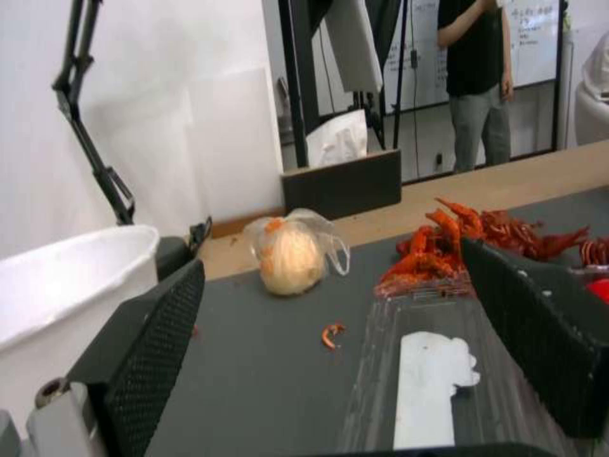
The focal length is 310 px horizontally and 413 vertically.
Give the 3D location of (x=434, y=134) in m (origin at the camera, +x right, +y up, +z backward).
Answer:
(1.109, 0.639, -2.655)

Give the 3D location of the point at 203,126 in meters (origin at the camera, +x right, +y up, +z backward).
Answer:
(-0.200, 0.158, -0.609)

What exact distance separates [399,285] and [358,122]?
360 millimetres

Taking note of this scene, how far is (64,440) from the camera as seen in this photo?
60 millimetres

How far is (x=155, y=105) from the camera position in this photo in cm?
62.5

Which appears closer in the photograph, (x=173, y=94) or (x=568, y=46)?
(x=173, y=94)

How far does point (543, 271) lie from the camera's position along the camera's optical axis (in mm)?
89

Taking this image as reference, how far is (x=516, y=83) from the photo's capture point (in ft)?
8.278

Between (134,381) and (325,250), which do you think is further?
(325,250)

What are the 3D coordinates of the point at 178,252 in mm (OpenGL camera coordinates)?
(-212, -24, -521)

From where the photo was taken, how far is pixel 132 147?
63.6 cm

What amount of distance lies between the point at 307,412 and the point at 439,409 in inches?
3.50

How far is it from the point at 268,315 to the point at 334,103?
87.62 inches

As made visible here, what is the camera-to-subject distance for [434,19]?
2.333 metres

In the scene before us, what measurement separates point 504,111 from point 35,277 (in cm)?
224.9

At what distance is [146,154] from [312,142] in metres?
0.344

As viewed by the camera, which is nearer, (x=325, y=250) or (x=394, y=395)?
(x=394, y=395)

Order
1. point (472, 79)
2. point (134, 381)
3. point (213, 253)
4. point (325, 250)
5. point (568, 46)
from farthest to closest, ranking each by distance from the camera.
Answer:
1. point (568, 46)
2. point (472, 79)
3. point (213, 253)
4. point (325, 250)
5. point (134, 381)

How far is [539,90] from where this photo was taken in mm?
2690

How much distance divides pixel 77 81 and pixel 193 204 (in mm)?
254

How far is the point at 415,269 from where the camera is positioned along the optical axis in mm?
328

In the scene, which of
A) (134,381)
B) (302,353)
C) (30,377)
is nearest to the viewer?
(134,381)

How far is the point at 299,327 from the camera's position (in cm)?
31.3
